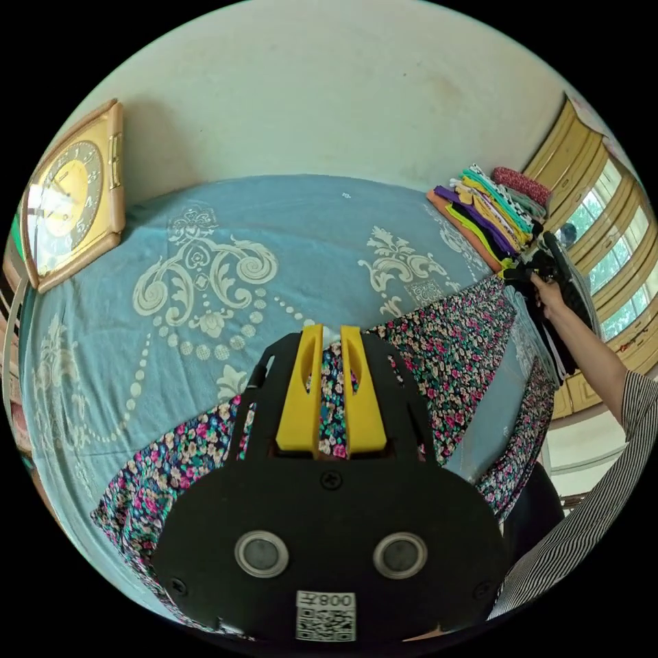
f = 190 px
The camera is separated from the spot at (258,346) by 250 mm.
Measured from the camera, the farther of the spot at (345,194) and the spot at (192,355) is the spot at (345,194).
By my estimate, the spot at (257,326) is 262 mm from the camera.
The camera sees the spot at (400,290) at a depth of 376 mm.
